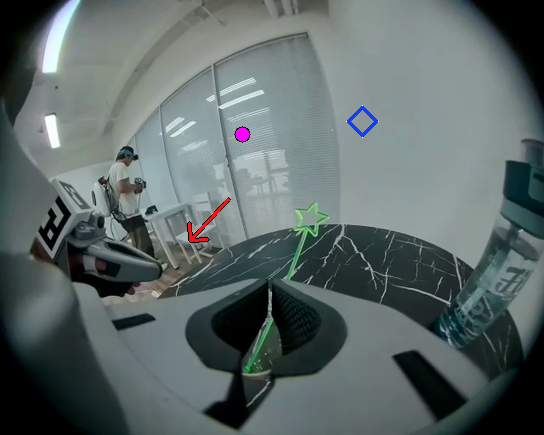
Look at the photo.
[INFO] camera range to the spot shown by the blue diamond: 770mm.
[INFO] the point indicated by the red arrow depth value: 1258mm.
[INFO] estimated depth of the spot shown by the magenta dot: 1169mm.
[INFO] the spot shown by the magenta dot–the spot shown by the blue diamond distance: 1121mm.
